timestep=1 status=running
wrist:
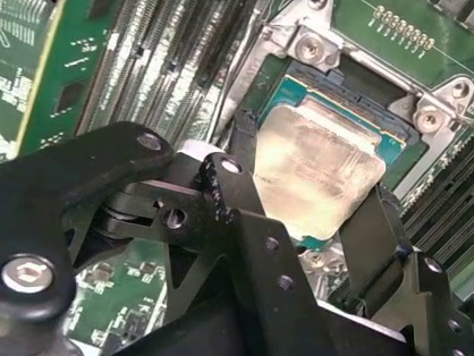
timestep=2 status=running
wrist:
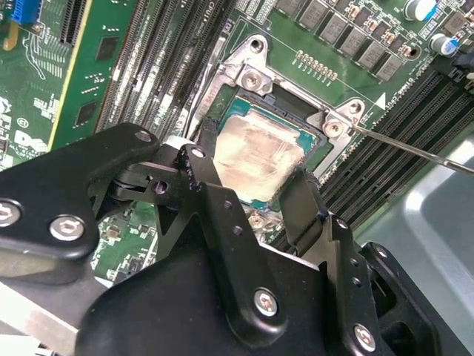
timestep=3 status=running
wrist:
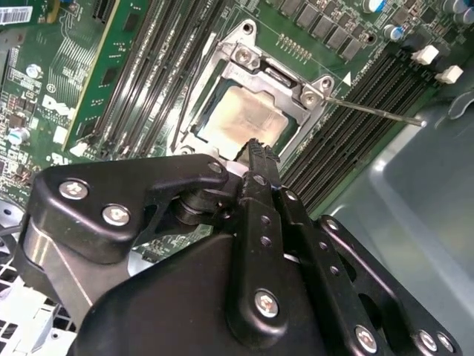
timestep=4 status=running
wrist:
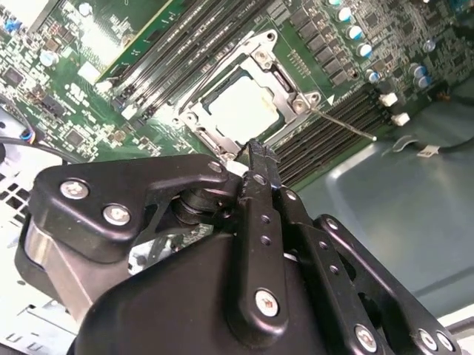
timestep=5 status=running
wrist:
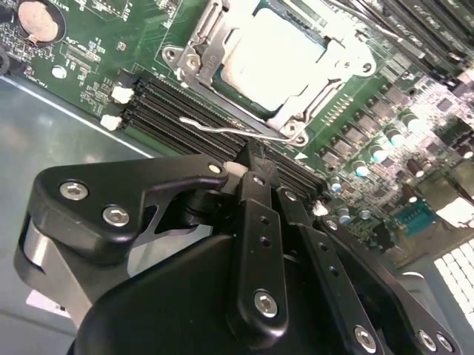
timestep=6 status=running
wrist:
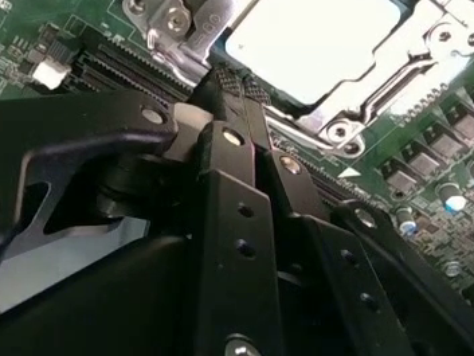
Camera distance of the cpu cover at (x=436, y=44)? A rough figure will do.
Roughly 17 cm from the viewpoint.
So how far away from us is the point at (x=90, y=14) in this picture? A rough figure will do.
The camera is 17 cm from the point at (x=90, y=14).
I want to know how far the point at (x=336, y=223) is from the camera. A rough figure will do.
12 cm.
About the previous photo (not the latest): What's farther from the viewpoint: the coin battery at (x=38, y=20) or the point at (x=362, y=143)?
The point at (x=362, y=143) is more distant.
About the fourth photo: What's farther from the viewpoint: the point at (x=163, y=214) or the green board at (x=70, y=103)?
The green board at (x=70, y=103), I'd say.
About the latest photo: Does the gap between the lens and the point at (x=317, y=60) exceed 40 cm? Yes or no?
no
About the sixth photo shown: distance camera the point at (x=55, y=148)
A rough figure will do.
It's 9 cm away.
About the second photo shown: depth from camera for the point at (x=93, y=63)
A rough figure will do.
That's 11 cm.
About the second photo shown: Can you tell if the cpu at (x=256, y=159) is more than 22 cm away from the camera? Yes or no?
no
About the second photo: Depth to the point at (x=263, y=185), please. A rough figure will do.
Approximately 16 cm.
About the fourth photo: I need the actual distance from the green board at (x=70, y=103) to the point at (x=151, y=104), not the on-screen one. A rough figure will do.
Somewhere around 6 cm.
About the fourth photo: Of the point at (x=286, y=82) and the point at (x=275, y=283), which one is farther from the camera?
The more distant is the point at (x=286, y=82).
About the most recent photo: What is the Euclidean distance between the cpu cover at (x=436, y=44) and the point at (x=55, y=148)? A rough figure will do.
That's roughly 13 cm.
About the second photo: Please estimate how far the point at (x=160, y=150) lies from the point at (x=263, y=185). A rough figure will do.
6 cm
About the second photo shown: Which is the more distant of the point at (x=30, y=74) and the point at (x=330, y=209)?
The point at (x=330, y=209) is more distant.
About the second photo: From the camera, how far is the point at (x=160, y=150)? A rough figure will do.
Close to 11 cm.
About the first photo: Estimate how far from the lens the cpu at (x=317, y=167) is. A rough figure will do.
Estimated at 14 cm.
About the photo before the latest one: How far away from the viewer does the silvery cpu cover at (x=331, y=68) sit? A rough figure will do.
It's roughly 16 cm from the lens.
